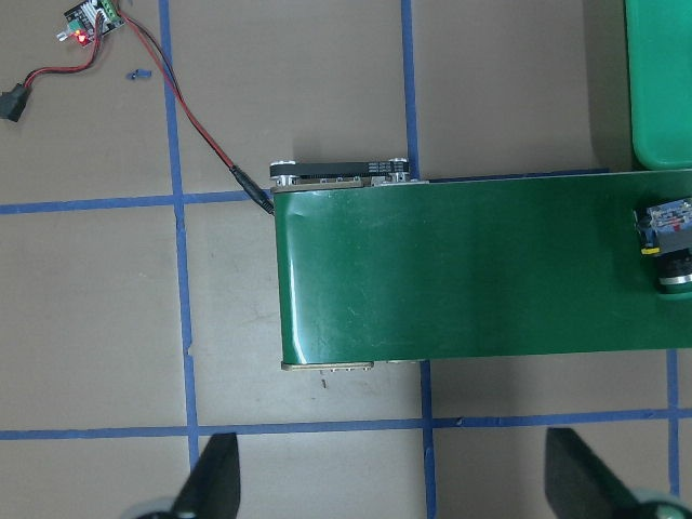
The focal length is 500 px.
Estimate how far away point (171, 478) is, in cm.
52.2
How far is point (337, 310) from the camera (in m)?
0.43
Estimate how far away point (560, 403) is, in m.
0.49
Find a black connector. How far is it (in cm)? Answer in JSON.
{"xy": [13, 102], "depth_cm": 50.2}
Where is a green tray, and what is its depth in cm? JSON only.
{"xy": [660, 24], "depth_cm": 47.2}
